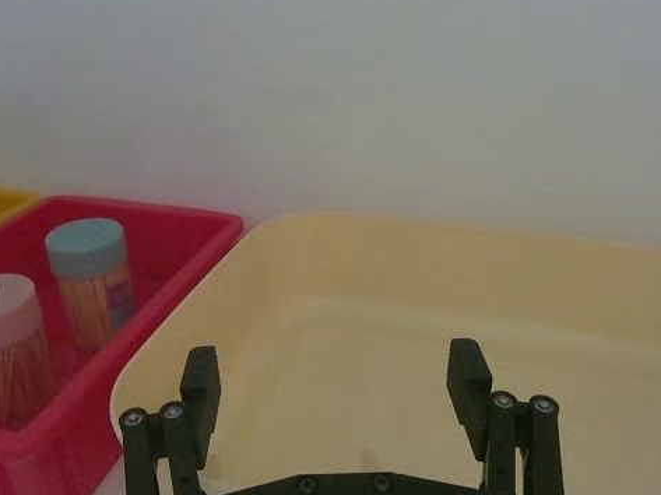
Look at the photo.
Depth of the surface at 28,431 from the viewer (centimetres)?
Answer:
About 21.7 cm
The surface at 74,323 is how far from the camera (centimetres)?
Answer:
About 34.9 cm
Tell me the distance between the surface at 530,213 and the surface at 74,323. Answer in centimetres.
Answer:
About 31.1 cm
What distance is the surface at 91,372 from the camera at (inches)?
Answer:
About 9.6 in
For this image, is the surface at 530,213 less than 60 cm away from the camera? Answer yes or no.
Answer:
Yes
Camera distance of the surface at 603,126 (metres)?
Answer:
About 0.344 m
